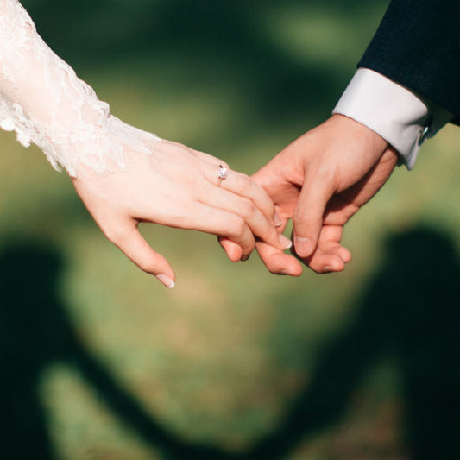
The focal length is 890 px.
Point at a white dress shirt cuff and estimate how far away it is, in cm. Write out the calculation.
Location: (392, 112)
Edge pixels: (347, 86), (433, 135)
Size in pixels = √((433 − 347)² + (135 − 86)²) = 99 px
True size ≈ 7.4 cm
Depth = focal length × true size / size in pixels = 890 × 7.4 / 99 = 66.5 cm
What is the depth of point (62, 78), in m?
0.598
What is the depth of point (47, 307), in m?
0.836
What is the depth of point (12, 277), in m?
0.854
